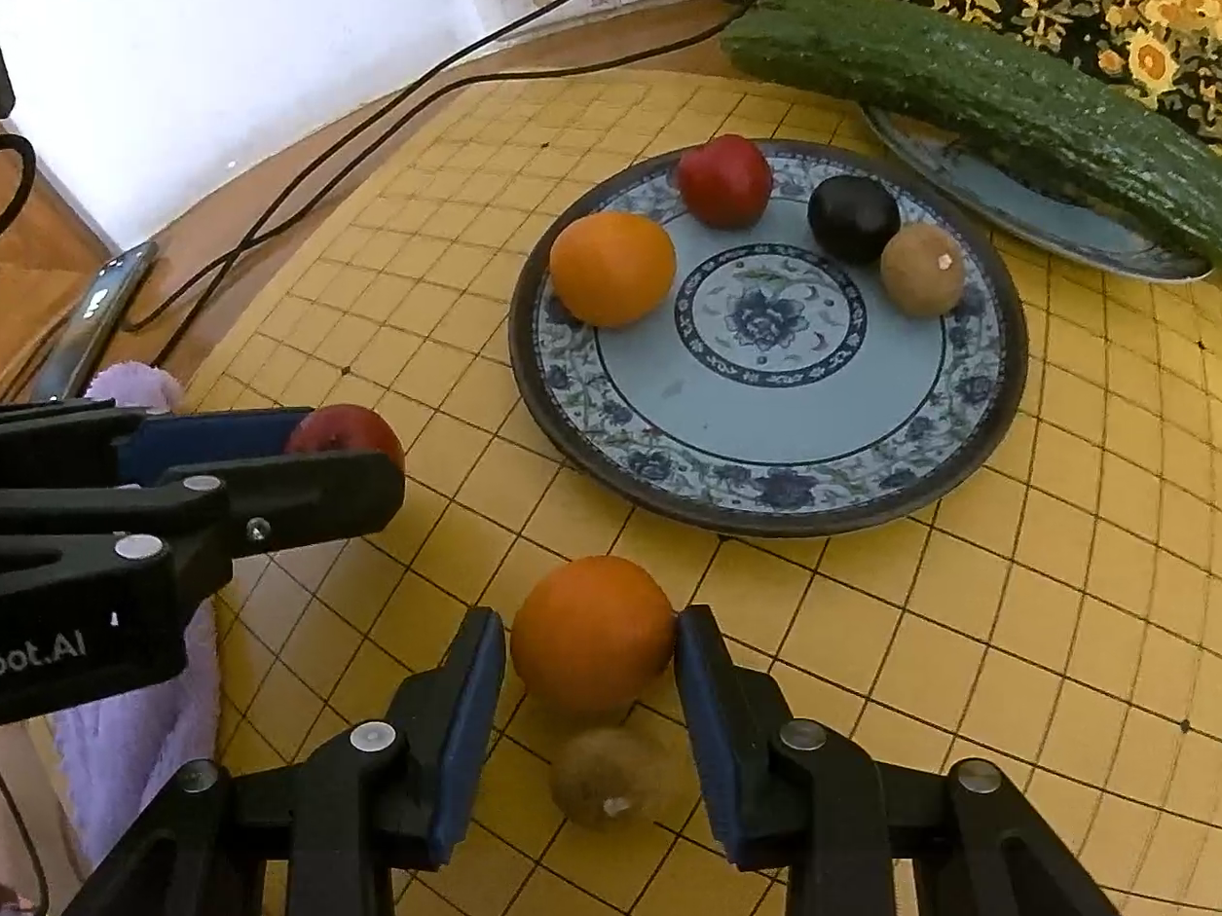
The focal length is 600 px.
### If I'm looking into the lens and want the orange near <615, 261> moved next to the long green cucumber near <907, 58>, do I move it to my left or right?
1. right
2. left
2. left

### Would pushing the brown kiwi near <923, 261> to the right, as seen from the camera, move it toward the orange near <615, 261>?
1. no
2. yes
1. no

### Which item needs only a narrow doorway for the arm to carry it through, the brown kiwi near <923, 261> or the patterned plate near <772, 401>?
1. the patterned plate
2. the brown kiwi
2. the brown kiwi

### Suppose the brown kiwi near <923, 261> and the patterned plate near <772, 401> traded containers that were each made to measure. Which would end up with spare room, the patterned plate near <772, 401> or the brown kiwi near <923, 261>?
1. the brown kiwi
2. the patterned plate
1. the brown kiwi

